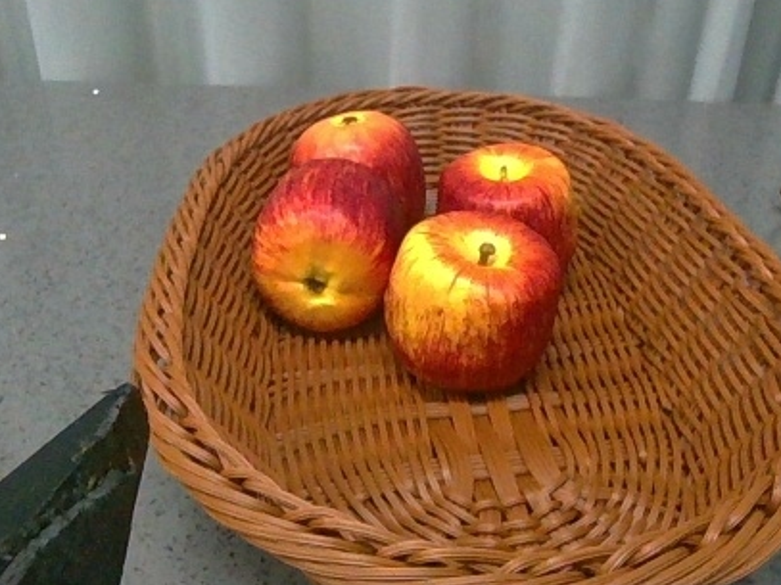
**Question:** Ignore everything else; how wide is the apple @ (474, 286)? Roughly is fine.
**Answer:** 6 centimetres.

